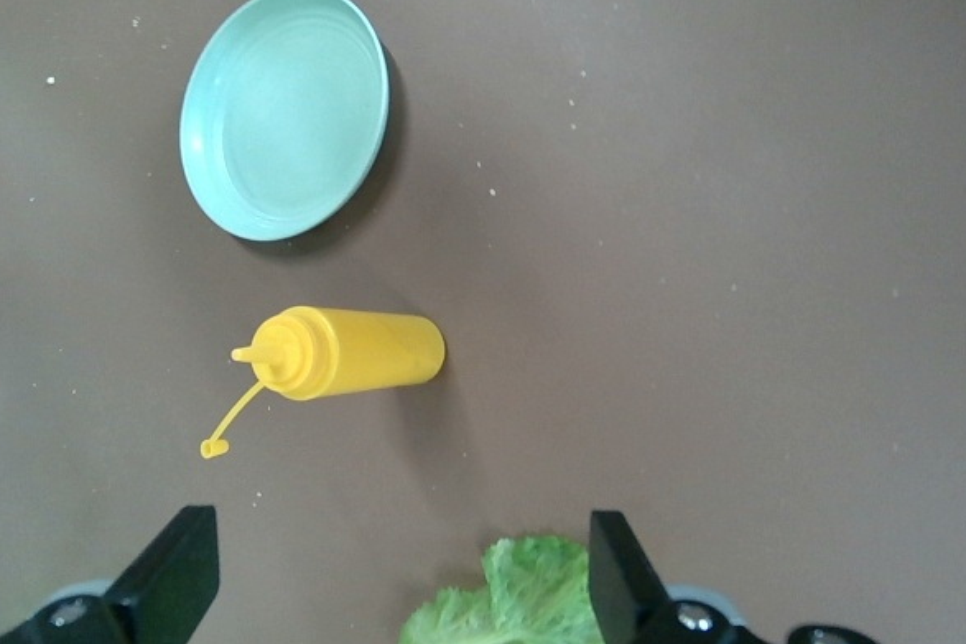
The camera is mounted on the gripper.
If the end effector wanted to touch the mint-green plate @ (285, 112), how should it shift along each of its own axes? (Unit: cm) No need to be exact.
12cm to the left / 16cm up / 37cm forward
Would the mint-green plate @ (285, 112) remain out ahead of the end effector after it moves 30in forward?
no
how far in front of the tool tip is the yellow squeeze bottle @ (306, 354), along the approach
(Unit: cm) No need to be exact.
14cm
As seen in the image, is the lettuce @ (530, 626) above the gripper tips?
no
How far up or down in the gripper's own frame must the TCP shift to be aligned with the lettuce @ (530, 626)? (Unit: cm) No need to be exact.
16cm down
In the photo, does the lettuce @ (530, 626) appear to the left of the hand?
no
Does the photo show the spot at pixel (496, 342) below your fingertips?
no
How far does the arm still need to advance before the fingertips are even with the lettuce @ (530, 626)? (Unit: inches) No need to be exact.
8in
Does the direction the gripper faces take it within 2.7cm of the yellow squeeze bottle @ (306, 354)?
no
